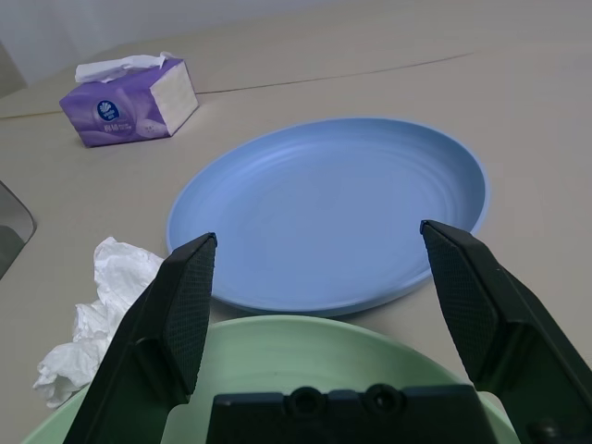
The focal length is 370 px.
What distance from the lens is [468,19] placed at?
1.713 ft

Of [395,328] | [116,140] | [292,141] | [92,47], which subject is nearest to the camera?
[395,328]

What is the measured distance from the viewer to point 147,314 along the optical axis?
0.275 feet

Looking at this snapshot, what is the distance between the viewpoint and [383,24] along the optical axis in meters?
0.609

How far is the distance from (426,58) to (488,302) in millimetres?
433

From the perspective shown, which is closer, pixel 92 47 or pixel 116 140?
pixel 116 140

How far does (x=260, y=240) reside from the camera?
0.231m

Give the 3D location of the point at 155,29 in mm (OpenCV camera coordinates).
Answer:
(-417, -595, 1109)

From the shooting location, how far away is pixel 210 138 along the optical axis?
39.0cm

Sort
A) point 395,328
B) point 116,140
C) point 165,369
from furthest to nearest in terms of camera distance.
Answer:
point 116,140
point 395,328
point 165,369

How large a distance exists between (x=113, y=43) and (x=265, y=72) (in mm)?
971

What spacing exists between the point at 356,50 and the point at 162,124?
30.3 centimetres

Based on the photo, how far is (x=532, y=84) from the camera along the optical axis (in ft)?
1.073

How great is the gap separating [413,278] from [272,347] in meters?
0.070

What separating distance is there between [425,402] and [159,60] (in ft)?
1.473

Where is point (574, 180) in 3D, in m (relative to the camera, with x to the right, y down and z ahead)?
(0.173, -0.025, 0.218)

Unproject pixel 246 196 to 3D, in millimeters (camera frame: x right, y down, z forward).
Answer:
(-33, -19, 271)

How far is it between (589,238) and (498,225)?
41 mm

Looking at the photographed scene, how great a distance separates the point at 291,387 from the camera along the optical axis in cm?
15.1

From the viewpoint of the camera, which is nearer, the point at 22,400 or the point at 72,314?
the point at 22,400

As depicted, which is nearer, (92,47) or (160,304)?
(160,304)

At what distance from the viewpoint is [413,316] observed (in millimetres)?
169

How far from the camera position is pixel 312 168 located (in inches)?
10.97
